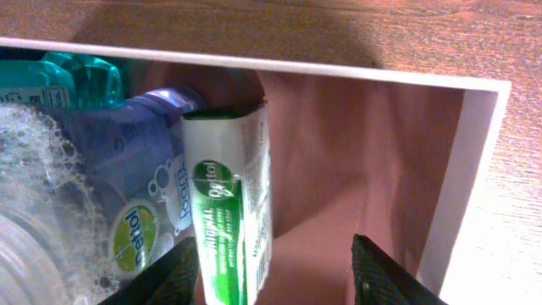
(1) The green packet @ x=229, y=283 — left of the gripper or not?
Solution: Yep
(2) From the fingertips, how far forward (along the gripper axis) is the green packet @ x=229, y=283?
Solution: 0.7 cm
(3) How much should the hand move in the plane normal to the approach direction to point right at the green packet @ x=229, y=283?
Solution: Left by 1.6 cm and down by 2.4 cm
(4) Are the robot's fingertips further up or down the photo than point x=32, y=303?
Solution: Up
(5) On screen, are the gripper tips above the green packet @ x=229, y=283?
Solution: Yep
